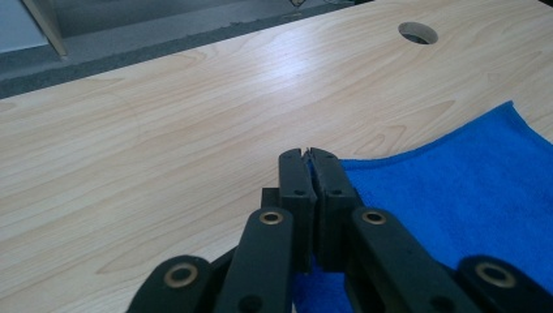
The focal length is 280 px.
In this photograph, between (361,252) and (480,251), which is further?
(480,251)

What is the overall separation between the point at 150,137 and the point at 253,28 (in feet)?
4.225

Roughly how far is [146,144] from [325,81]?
6.85 inches

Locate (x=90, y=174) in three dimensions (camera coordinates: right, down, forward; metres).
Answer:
(-0.135, 0.013, 0.203)

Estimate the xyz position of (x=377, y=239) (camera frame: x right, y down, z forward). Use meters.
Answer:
(0.023, 0.019, 0.065)

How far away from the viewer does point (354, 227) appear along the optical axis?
0.072m

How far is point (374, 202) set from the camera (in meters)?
0.204

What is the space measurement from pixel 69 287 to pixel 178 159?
10.1 cm

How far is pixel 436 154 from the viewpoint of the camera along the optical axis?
0.235m

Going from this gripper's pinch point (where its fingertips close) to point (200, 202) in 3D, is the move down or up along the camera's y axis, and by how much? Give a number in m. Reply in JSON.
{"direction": "down", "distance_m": 0.025}

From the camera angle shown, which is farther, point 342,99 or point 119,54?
point 119,54

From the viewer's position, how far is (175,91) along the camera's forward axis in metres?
0.257

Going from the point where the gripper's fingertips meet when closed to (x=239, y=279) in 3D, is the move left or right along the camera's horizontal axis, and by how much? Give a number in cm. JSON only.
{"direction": "left", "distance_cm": 1.7}

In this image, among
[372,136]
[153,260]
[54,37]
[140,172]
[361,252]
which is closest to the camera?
[361,252]

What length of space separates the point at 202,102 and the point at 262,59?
0.085m

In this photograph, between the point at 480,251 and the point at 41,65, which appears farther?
the point at 41,65

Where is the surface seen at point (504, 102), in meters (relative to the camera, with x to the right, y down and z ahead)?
(0.229, -0.055, 0.284)

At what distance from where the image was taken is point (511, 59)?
1.080 feet

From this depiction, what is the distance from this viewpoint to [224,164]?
0.708 feet

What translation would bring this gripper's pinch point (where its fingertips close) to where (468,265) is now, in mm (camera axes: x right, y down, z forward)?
(31, 15, -55)

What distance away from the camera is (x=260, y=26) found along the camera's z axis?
53.99 inches

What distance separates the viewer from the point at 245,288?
0.051 m

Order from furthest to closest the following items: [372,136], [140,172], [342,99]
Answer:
[342,99]
[372,136]
[140,172]

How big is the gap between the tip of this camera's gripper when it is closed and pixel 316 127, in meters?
0.138

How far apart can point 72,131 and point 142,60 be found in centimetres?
108.1

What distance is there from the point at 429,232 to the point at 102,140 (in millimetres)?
251

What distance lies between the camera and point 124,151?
0.708 ft
